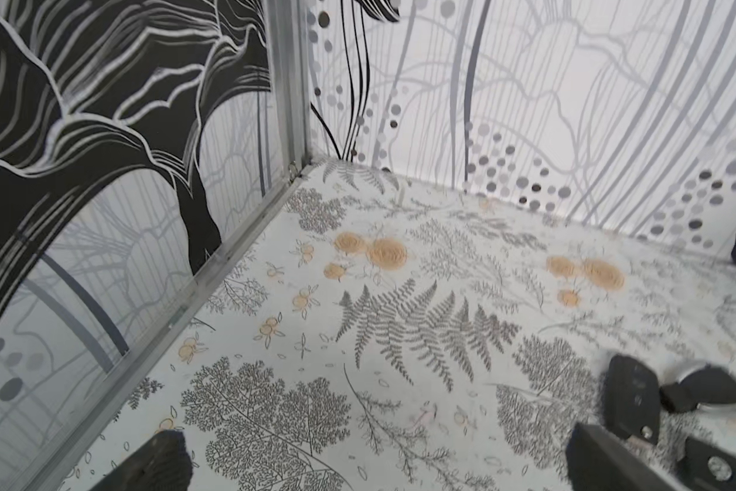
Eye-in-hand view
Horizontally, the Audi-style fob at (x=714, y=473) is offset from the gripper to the right.
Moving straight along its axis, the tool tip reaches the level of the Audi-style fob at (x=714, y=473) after 9.9cm.
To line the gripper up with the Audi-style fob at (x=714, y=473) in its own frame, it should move 22.6cm right and 16.8cm down.
